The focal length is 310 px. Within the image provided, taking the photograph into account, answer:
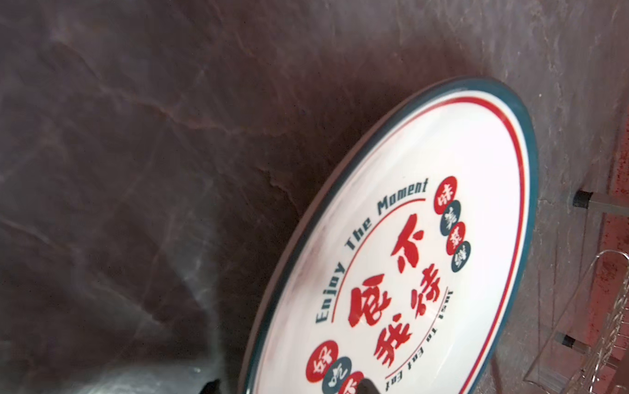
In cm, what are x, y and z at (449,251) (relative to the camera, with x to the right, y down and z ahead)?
(7.4, 2.9, 17.8)

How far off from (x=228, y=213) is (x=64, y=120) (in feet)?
0.148

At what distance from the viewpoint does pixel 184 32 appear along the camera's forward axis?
0.076 metres

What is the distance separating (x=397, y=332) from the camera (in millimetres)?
164

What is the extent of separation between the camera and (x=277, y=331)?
94 mm

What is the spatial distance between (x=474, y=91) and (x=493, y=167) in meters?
0.056

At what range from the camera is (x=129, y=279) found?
0.078m

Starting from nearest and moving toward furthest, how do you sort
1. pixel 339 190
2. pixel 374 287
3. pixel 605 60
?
pixel 339 190 → pixel 374 287 → pixel 605 60

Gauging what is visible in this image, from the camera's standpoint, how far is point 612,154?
1.301ft

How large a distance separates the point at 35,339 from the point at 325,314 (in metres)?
0.091

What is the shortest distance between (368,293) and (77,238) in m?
0.111

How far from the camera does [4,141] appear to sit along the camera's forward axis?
58mm

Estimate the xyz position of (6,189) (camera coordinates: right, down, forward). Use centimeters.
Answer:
(-6.4, -0.1, 6.0)

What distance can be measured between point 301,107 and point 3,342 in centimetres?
9.6

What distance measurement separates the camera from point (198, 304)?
0.093 m

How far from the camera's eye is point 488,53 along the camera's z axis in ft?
0.551

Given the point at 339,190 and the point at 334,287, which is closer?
the point at 339,190

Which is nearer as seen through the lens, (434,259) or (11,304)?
(11,304)

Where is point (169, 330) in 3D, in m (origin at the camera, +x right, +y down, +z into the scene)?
(-0.044, 0.038, 0.089)

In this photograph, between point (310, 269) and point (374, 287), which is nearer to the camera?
point (310, 269)

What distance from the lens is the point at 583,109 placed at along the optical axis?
28.6cm

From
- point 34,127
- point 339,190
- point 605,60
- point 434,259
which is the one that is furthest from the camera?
point 605,60

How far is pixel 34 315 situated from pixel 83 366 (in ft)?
0.062
